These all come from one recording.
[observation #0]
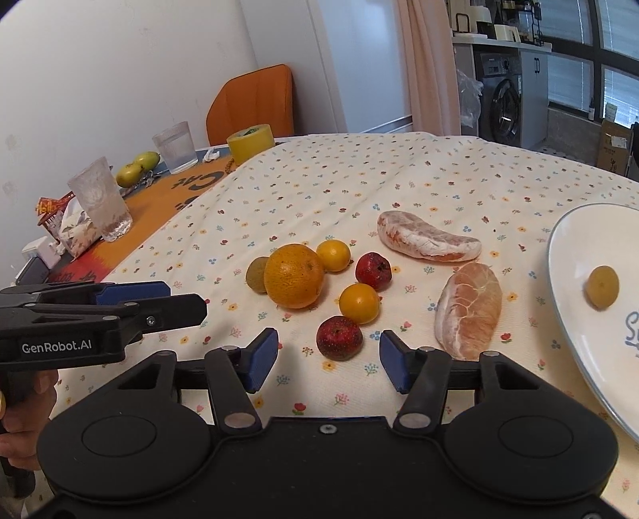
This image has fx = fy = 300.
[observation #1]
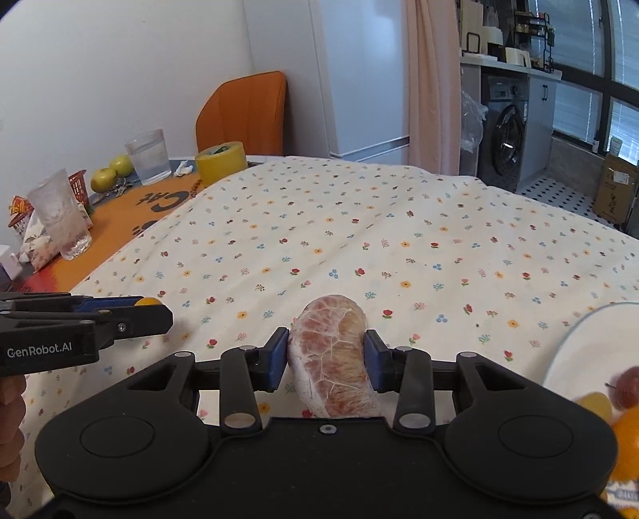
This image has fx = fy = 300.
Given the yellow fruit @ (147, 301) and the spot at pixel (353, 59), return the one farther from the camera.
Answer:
The spot at pixel (353, 59)
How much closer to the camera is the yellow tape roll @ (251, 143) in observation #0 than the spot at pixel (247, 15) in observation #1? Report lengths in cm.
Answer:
40.6 cm
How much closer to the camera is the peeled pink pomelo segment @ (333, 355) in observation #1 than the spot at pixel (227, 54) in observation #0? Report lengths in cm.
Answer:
88.3 cm
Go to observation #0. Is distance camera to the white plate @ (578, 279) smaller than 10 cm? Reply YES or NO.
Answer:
NO
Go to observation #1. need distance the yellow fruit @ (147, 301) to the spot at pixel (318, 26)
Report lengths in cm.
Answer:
85.6 cm
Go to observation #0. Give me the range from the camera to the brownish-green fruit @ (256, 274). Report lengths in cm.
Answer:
21.6 cm
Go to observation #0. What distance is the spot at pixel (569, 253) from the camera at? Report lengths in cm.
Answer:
15.3 cm
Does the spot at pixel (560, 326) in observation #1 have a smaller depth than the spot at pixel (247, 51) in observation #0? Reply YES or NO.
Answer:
YES
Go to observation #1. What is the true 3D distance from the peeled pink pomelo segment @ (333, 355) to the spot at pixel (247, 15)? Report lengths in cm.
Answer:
133.3 cm
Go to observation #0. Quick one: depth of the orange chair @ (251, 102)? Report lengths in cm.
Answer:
101.4 cm
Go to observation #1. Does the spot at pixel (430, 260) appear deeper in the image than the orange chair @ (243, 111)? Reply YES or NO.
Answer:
NO
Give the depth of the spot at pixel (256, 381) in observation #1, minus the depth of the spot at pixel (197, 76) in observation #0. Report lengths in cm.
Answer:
-89.2 cm
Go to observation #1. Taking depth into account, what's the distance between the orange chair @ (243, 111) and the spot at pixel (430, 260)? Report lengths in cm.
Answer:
100.0 cm
